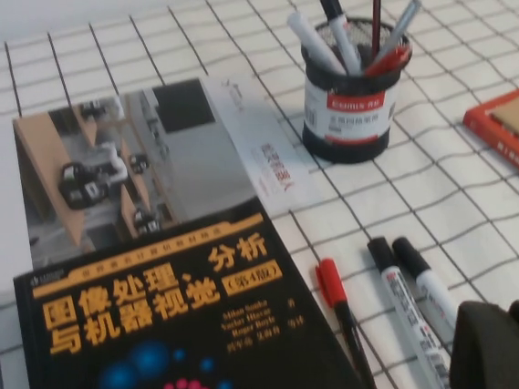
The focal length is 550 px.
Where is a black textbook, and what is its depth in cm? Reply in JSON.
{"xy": [187, 330], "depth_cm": 36.1}
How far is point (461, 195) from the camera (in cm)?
47.6
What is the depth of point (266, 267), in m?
0.391
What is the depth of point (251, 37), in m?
0.637
